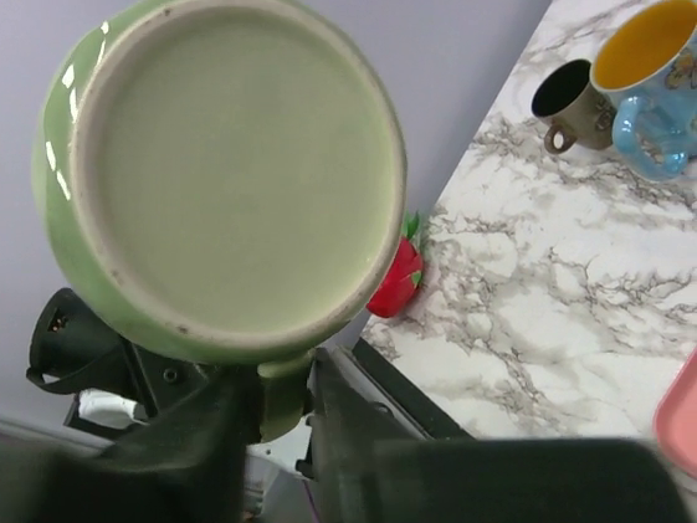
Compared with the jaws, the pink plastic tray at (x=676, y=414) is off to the right.
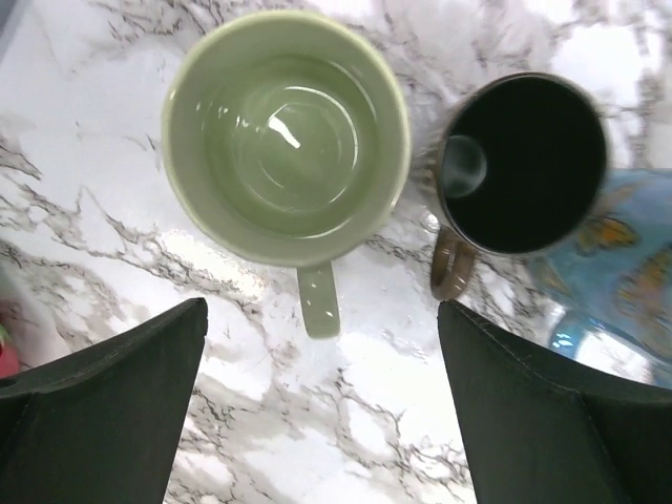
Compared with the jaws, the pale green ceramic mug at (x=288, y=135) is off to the left.
